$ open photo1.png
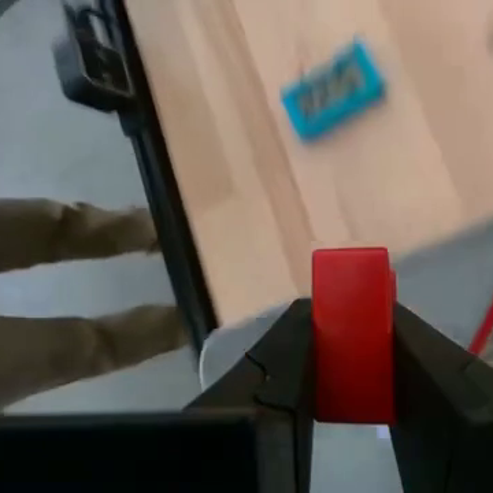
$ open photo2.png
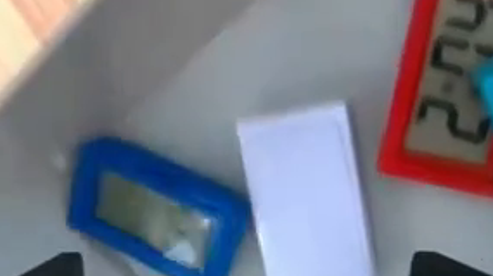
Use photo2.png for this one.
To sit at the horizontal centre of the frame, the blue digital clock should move right.
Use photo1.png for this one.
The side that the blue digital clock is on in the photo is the right.
